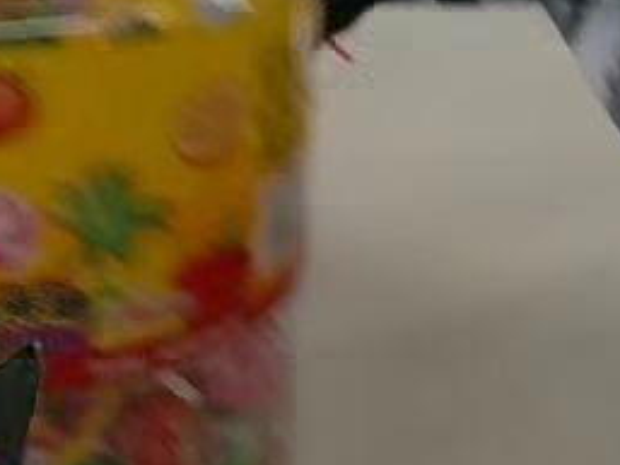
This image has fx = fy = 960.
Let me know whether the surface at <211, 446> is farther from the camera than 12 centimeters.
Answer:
Yes
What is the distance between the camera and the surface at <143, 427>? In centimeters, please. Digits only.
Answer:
21
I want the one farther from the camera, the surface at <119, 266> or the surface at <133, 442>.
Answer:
surface at <133, 442>
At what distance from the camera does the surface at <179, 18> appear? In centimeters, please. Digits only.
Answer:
17
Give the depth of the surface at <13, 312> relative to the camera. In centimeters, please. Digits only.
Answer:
18
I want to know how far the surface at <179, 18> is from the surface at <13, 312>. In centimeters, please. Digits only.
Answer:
6
